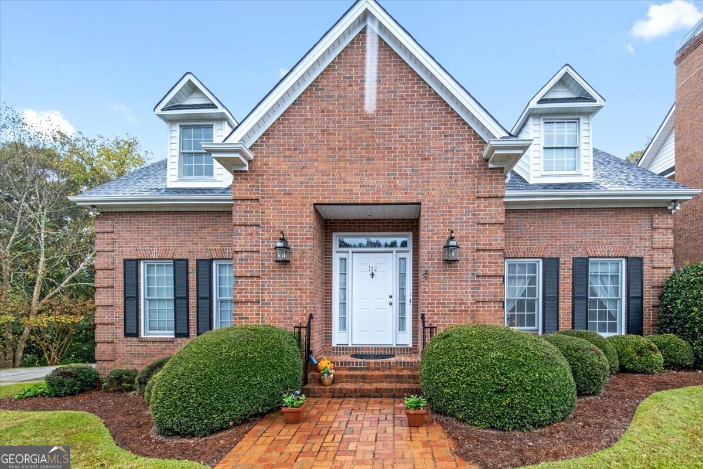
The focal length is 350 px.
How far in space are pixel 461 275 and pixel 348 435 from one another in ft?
10.9

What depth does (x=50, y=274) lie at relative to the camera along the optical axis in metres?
14.0

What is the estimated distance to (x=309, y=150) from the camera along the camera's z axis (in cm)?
661

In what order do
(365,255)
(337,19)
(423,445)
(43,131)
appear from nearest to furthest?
(423,445), (337,19), (365,255), (43,131)

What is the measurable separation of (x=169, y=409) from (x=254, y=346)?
1.29 metres

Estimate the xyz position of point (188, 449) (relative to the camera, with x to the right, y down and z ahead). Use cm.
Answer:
(-197, 261, 428)

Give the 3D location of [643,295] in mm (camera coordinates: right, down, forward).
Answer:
(6847, 1422, 8289)

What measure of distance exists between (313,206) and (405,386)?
355 cm

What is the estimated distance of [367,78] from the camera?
6.59m

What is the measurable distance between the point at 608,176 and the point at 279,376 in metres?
9.20

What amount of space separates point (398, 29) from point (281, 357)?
19.5ft

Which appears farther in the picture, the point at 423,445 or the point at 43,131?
the point at 43,131

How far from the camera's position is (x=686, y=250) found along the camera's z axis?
10406 mm

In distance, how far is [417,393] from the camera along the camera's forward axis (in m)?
5.93

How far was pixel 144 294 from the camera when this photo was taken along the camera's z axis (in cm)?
878

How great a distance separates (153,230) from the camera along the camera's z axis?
867 cm

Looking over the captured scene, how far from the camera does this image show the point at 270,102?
21.2 ft

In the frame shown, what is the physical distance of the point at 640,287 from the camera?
27.2 ft

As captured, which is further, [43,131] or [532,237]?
[43,131]

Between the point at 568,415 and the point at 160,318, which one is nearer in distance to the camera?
the point at 568,415

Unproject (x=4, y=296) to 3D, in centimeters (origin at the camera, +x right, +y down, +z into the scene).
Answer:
(-1206, 215, 1230)

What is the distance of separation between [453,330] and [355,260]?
9.65 ft

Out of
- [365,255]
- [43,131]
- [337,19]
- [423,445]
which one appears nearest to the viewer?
[423,445]
